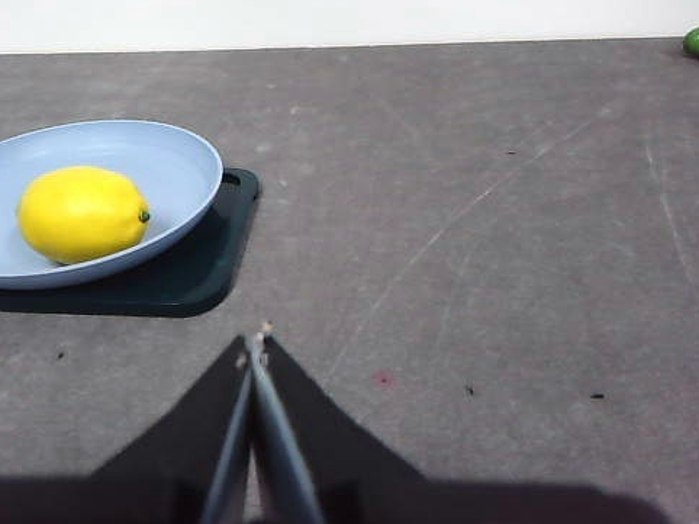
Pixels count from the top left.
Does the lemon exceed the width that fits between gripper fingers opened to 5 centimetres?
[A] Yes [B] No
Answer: A
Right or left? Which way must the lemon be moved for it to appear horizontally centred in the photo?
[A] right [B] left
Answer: A
